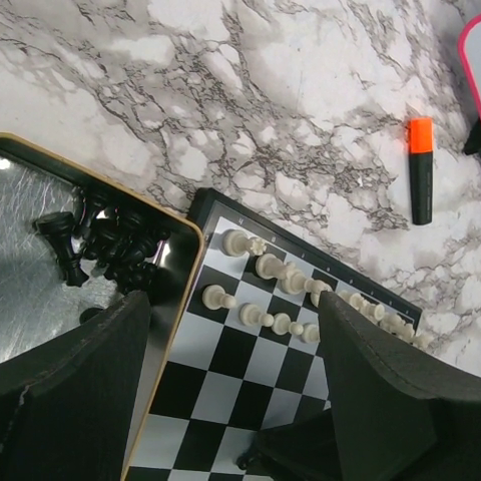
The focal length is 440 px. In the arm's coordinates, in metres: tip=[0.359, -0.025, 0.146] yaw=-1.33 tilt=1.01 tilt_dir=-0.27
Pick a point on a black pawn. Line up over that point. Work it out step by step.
Black pawn: at (56, 224)
Going straight down, the gripper lands at: (109, 273)
Error right in the image: about -0.028 m
Error up in the image: about 0.027 m
Image right, in the arm's axes = (cos(yaw), sin(yaw)) = (cos(-1.33), sin(-1.33)) = (0.238, -0.971)
Image up, in the arm's axes = (-sin(yaw), cos(yaw)) = (0.971, 0.238)
Move = error right * image right + error up * image up = -0.028 * (0.238, -0.971) + 0.027 * (0.971, 0.238) = (0.020, 0.034) m
Goal = tip + move = (0.359, -0.025) + (0.020, 0.034) = (0.379, 0.009) m
Distance to move = sqrt(0.020^2 + 0.034^2) = 0.039 m
Lined up already (within 0.02 m)? 0.039 >= 0.02, so no
